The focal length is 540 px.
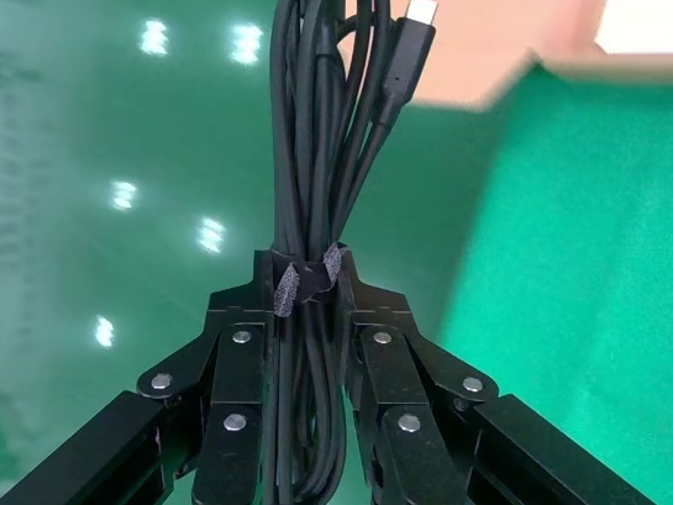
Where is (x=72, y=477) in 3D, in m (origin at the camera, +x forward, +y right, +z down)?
(0.079, -0.041, 0.035)

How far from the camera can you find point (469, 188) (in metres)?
0.506

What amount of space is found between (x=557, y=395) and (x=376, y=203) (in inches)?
9.72

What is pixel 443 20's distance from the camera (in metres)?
0.446

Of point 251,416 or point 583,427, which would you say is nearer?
point 251,416

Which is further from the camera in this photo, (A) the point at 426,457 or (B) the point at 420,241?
(B) the point at 420,241

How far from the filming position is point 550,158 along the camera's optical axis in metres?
0.461

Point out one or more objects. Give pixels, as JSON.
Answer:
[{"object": "data cable", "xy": [324, 117]}]

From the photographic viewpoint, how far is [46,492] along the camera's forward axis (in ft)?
0.249

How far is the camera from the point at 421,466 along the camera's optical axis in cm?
8.8

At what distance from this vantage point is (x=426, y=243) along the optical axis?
21.07 inches

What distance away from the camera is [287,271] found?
148 mm

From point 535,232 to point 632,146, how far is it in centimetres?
9.4

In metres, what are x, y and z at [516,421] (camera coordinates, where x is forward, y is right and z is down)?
(0.103, 0.033, 0.031)

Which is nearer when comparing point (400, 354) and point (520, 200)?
point (400, 354)

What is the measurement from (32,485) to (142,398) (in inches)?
1.02

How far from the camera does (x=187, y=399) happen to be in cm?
10.5

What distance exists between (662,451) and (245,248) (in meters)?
0.496
